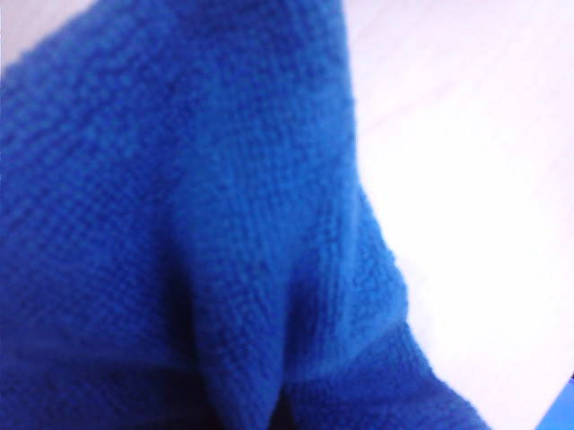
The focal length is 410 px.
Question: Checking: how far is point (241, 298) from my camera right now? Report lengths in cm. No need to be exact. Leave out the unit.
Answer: 8

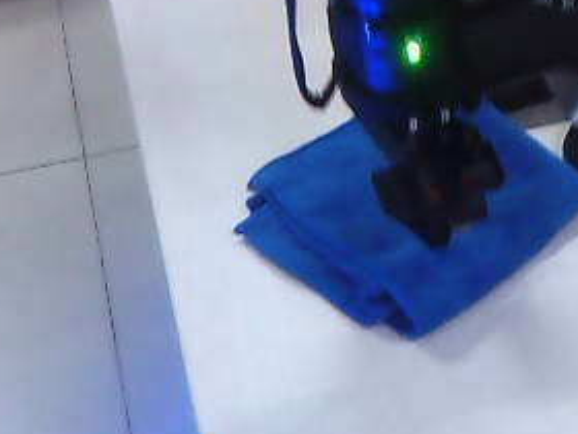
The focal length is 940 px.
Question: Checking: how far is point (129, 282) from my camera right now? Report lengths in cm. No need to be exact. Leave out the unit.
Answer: 157

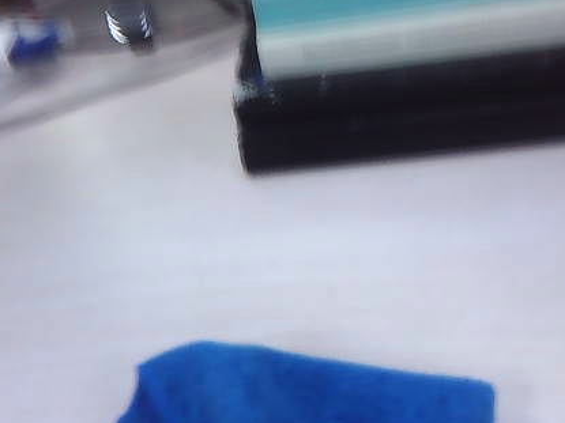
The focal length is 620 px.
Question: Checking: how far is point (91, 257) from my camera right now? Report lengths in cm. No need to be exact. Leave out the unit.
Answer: 36

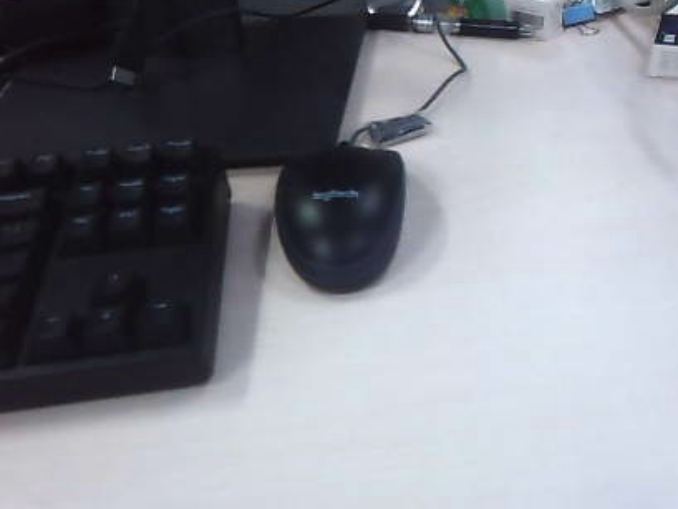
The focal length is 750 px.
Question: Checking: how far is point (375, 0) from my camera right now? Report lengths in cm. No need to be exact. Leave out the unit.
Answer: 59

